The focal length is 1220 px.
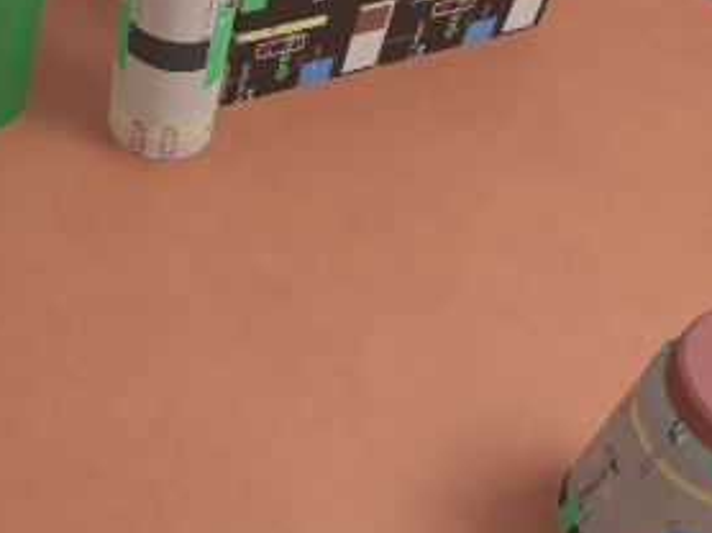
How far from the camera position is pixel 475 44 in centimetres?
73.9

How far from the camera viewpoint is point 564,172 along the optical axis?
0.685 metres

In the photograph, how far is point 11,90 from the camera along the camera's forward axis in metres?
0.594

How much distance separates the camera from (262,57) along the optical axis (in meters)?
0.645

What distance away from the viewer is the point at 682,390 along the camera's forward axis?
0.450m

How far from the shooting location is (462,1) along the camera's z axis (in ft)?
2.306

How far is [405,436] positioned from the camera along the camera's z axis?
21.57 inches
